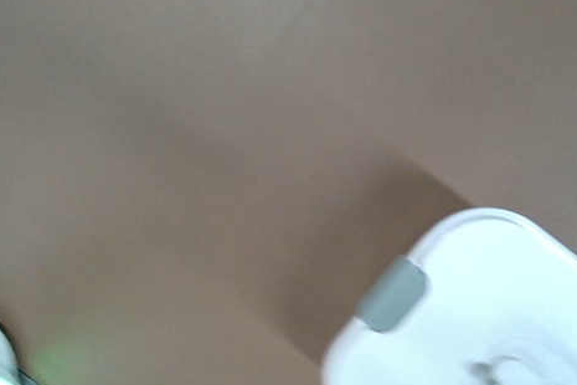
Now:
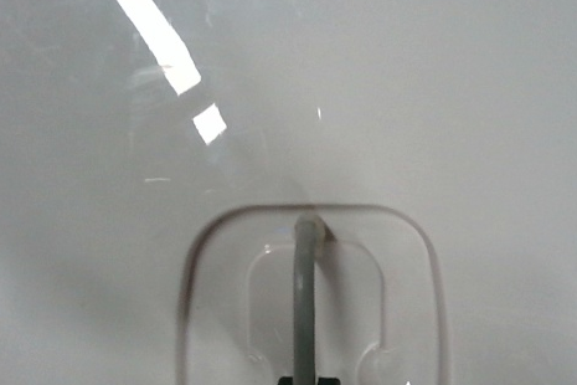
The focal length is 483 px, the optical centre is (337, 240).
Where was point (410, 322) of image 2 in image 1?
out of view
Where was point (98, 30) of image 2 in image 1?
out of view
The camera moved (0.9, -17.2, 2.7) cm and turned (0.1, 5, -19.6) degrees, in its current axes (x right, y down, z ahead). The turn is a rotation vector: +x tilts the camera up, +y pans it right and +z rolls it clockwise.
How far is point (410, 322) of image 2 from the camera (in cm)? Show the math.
Same point in image 1: out of view, so can't triangulate
Depth by eye ≈ 17.0 cm
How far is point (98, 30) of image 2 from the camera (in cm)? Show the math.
Same point in image 1: out of view, so can't triangulate
Depth by eye ≈ 14.9 cm
